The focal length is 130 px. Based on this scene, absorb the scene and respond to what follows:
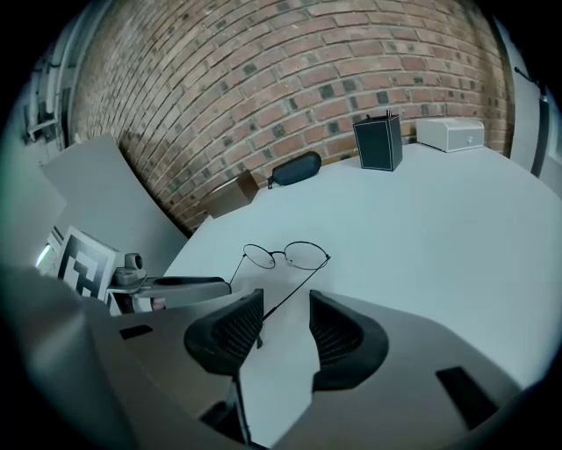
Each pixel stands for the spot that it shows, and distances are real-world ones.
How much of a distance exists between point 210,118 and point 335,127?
0.447 metres

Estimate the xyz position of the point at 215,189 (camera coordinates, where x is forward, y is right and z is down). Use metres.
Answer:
(0.544, -0.304, -0.163)

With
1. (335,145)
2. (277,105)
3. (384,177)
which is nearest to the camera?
(384,177)

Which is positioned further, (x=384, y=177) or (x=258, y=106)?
(x=258, y=106)

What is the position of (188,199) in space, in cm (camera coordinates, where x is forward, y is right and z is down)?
(62.9, -52.1, -14.2)

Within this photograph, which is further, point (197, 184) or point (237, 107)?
point (197, 184)

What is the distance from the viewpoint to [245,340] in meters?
0.072

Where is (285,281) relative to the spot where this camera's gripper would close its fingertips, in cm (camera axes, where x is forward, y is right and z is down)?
(7.3, 1.0, 2.6)

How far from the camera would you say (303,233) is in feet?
0.774

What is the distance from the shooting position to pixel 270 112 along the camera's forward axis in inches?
14.00

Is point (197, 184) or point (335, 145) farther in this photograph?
point (197, 184)

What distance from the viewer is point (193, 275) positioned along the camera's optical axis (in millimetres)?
288

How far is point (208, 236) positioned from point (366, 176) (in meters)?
0.500

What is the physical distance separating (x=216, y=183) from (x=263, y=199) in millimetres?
285

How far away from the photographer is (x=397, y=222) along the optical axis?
0.530 feet

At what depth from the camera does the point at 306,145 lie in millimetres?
418

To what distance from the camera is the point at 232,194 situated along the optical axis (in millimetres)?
435

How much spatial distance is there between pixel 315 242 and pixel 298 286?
76 millimetres

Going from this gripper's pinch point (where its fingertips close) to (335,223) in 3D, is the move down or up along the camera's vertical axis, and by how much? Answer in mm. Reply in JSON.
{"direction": "up", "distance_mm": 57}

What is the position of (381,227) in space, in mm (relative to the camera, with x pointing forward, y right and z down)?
(171, 145, 2)

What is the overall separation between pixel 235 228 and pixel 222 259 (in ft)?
0.364

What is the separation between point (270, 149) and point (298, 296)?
46.8 cm

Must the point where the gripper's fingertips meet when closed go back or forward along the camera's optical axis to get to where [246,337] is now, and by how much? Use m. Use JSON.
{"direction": "back", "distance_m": 0.033}

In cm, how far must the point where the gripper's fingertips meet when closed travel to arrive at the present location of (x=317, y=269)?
8.5

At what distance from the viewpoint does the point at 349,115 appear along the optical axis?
33.0 cm

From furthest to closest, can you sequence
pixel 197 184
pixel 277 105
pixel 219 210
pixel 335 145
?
pixel 197 184 → pixel 219 210 → pixel 335 145 → pixel 277 105

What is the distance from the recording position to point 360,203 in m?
0.226
